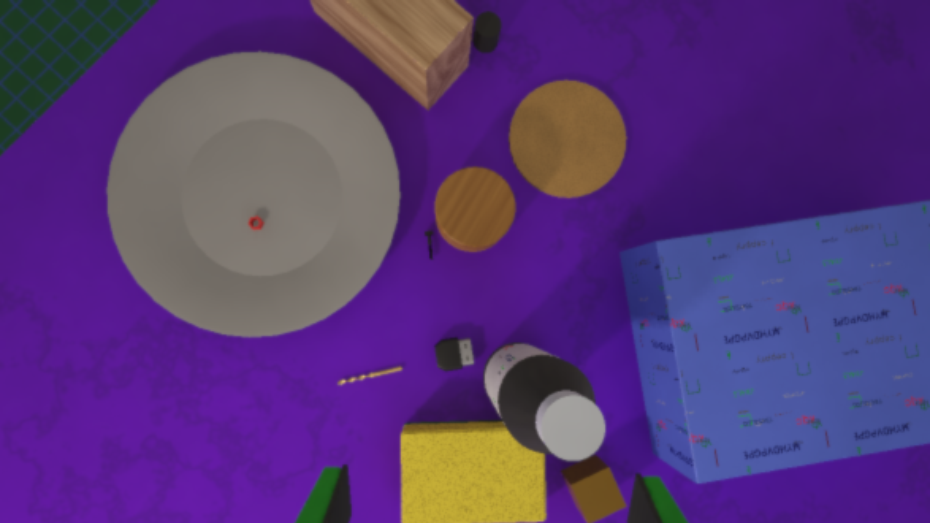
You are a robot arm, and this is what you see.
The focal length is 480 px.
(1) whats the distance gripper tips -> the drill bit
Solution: 26.7 cm
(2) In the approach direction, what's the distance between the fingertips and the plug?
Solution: 23.4 cm
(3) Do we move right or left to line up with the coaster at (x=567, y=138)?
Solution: Right
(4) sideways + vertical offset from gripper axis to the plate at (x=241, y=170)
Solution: Left by 19.0 cm, then up by 4.7 cm
